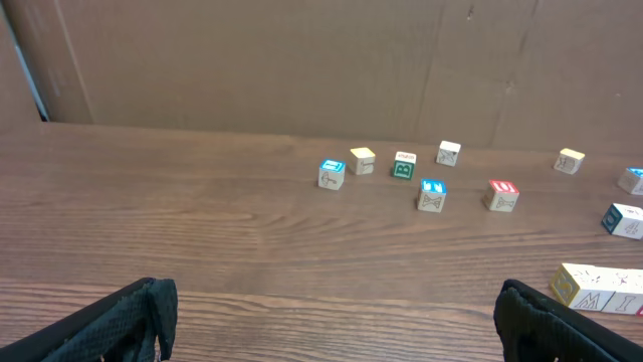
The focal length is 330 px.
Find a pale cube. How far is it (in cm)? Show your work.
Position in the image: (432, 197)
Opposite edges: (430, 211), (434, 180)
Apparent size = √((434 - 430)² + (211 - 180)²) = 31 px
True size ≈ 4.0 cm
Depth = focal length · true size / apparent size = 330 · 4.0 / 31 = 42.6 cm
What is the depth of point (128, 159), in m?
0.502
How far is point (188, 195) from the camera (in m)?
0.426
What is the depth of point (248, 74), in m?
0.582
